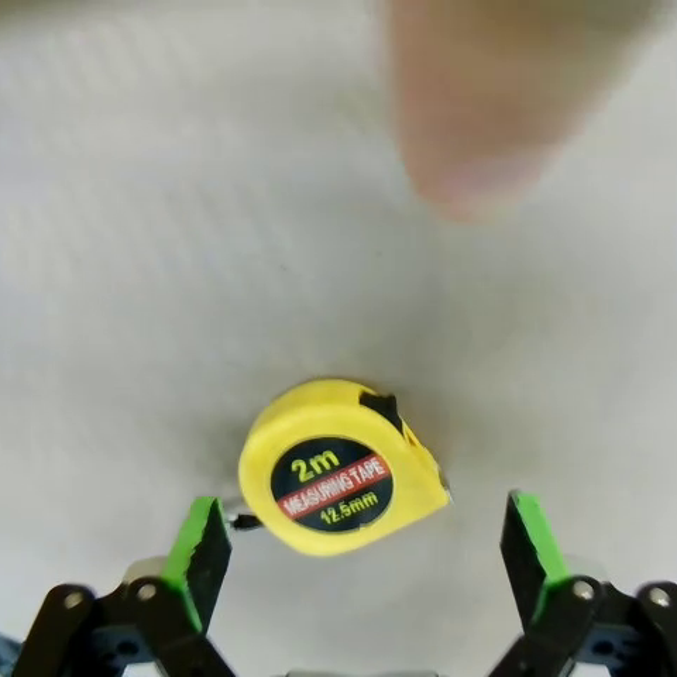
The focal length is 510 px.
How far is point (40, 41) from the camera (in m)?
0.124
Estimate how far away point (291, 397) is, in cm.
16.4
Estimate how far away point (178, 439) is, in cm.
17.9
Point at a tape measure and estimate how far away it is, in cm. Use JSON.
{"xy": [336, 473], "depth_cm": 15.6}
